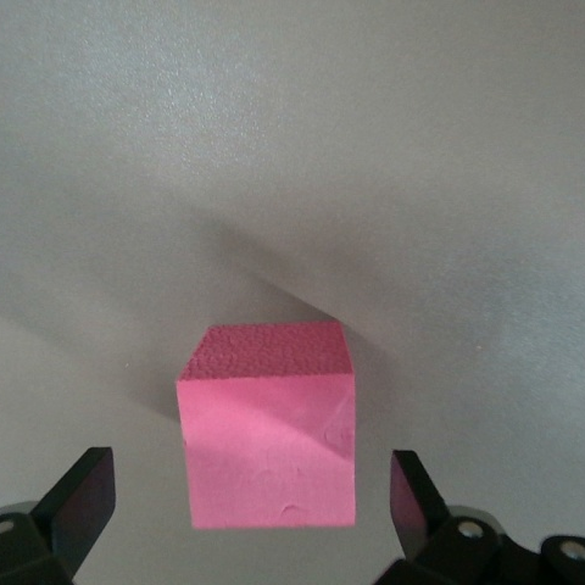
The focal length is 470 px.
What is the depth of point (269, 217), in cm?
20.0
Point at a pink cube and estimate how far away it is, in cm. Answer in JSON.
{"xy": [268, 440], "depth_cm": 16.1}
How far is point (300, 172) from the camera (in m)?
0.195
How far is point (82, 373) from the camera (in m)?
0.222
